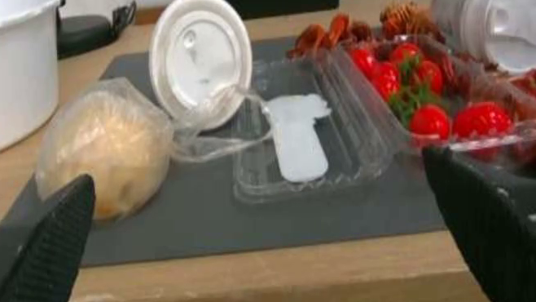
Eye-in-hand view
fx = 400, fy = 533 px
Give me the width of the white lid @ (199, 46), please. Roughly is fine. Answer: approx. 9 cm
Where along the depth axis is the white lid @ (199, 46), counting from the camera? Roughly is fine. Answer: approx. 34 cm
